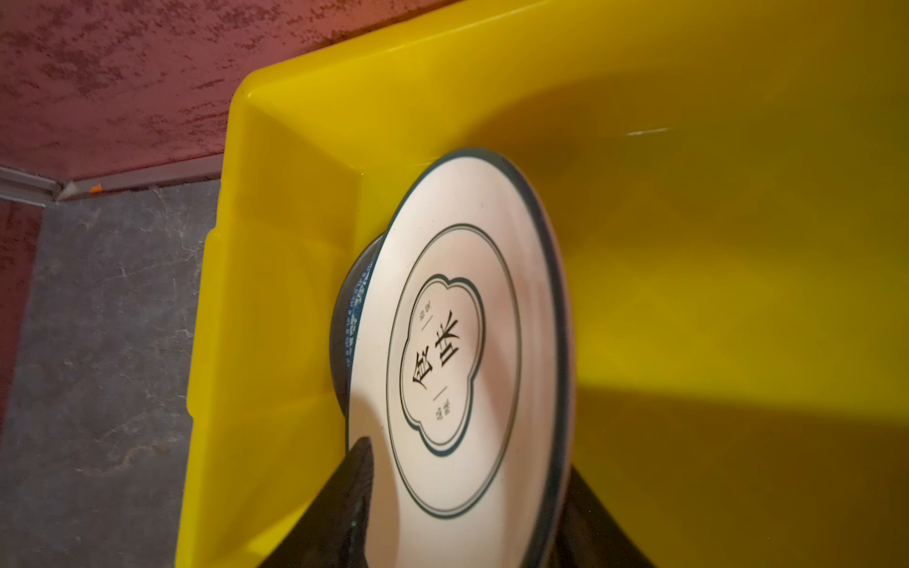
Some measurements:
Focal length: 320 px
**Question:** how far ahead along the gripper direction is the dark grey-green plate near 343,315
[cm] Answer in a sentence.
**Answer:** Moving straight along its axis, the tool tip reaches the level of the dark grey-green plate near 343,315 after 11.6 centimeters.

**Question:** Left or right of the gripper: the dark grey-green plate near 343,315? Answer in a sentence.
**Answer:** Aligning the TCP with the dark grey-green plate near 343,315 requires a shift to the left.

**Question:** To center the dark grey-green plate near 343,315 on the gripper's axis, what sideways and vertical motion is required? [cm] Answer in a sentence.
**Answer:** Move the gripper 7.1 centimeters to the left and 2.7 centimeters down.

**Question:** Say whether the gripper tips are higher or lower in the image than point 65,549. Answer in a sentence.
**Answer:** The gripper tips are higher in the image.

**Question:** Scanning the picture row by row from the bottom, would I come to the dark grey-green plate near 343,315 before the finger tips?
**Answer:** No.

